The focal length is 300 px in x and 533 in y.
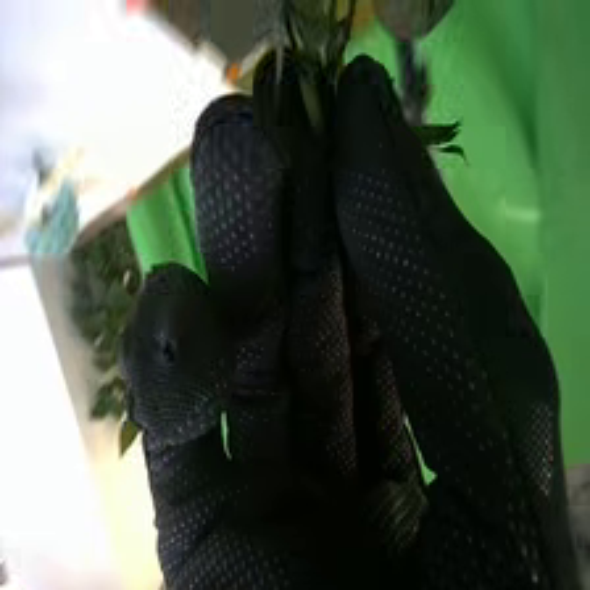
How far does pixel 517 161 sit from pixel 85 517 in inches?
140.47

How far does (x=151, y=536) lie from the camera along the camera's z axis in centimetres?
307.8

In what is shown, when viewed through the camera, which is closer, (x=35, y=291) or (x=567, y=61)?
(x=567, y=61)

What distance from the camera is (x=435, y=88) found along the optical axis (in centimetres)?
109.2

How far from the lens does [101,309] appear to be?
9.315ft

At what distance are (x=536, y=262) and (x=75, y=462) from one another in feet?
11.489

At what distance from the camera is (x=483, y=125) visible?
1.097m

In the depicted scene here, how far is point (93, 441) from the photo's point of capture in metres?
2.811

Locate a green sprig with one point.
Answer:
[317, 30]

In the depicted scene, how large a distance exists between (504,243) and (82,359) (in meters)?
3.325

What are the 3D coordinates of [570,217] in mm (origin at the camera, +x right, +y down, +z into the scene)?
(990, -155, 1072)

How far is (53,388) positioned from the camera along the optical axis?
8.695 ft

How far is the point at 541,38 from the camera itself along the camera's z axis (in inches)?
40.06

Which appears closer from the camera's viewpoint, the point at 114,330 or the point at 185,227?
the point at 185,227

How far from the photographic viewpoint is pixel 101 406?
2875 mm

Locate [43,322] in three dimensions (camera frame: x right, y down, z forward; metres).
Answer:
(-2.259, 0.148, 2.618)

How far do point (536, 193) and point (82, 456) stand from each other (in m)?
3.490
